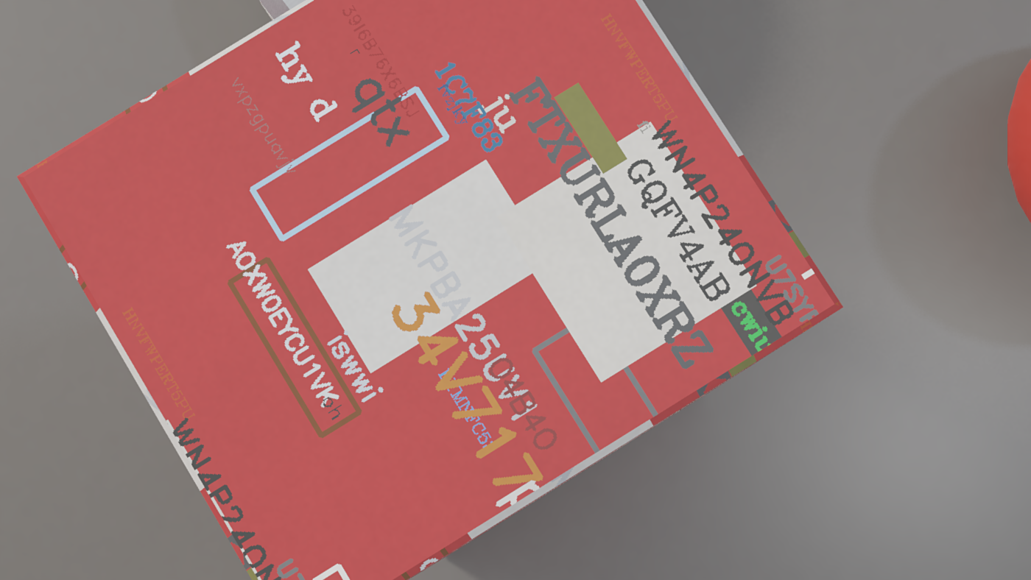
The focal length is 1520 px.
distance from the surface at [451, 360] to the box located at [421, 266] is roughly 1.1 cm
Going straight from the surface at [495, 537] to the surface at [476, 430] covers 18.9 cm.
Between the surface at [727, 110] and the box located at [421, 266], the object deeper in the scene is the surface at [727, 110].
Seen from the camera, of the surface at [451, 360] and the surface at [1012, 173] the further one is the surface at [1012, 173].
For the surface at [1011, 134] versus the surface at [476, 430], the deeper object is the surface at [1011, 134].
